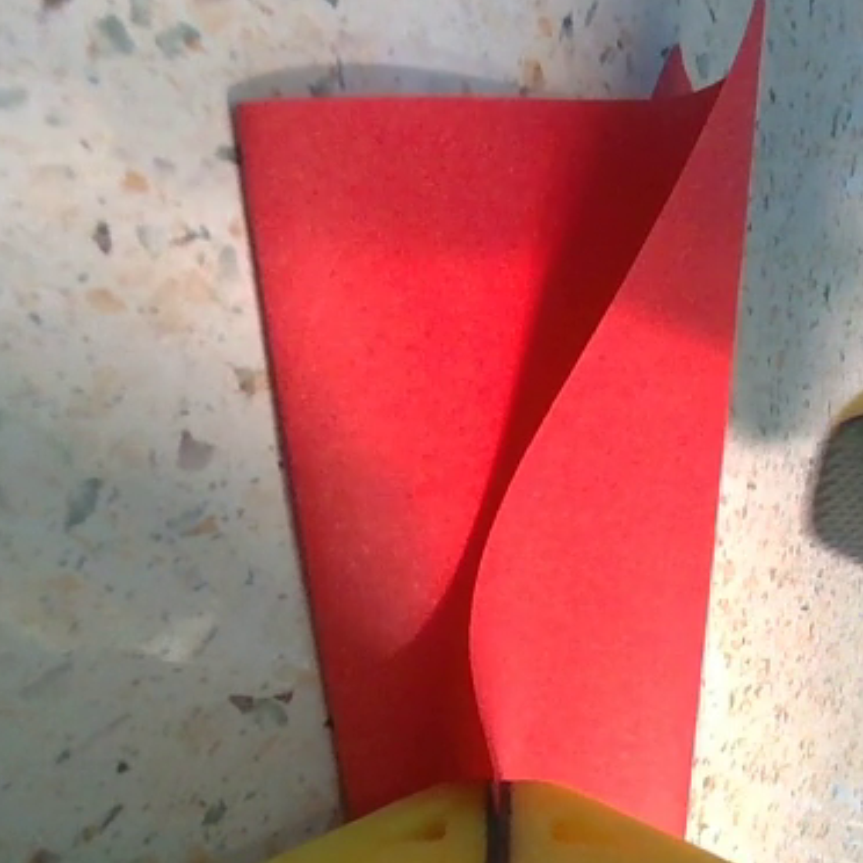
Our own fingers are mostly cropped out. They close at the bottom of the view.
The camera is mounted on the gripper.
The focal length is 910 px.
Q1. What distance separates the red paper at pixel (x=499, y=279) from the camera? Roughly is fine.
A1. roughly 9 centimeters

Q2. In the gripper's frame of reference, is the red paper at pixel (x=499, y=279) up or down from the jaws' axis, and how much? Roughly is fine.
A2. 5 centimeters up

